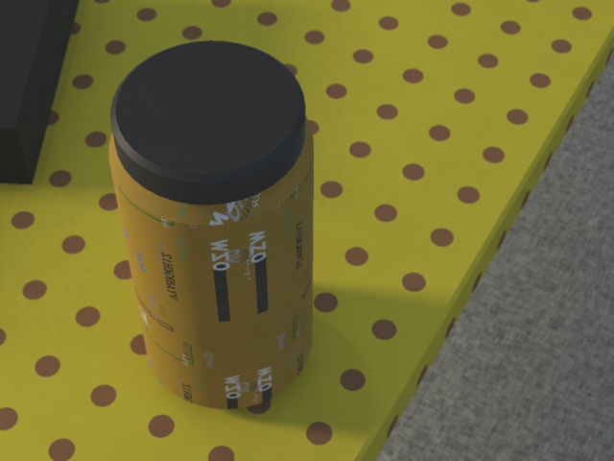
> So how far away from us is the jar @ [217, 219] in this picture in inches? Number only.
15.5
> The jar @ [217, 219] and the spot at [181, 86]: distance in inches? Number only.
1.9
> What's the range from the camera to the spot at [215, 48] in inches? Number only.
16.3
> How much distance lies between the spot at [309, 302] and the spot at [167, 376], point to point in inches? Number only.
2.6
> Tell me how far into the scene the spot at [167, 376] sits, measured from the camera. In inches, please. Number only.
19.1
